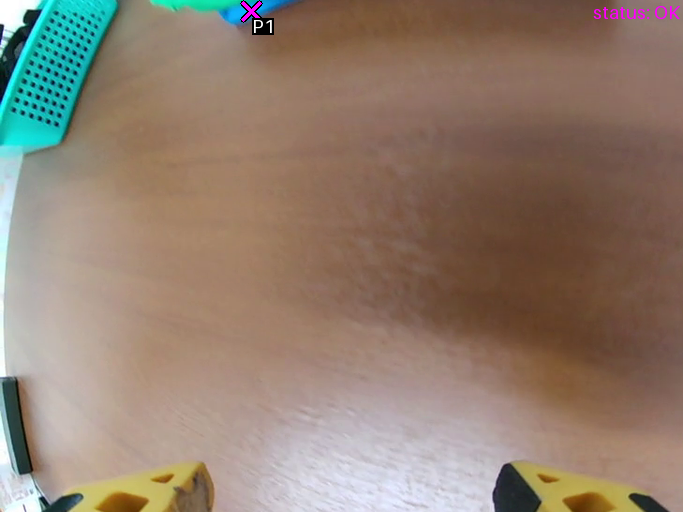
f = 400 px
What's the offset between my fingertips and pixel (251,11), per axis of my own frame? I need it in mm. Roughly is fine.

Left by 71 millimeters, up by 145 millimeters, forward by 188 millimeters

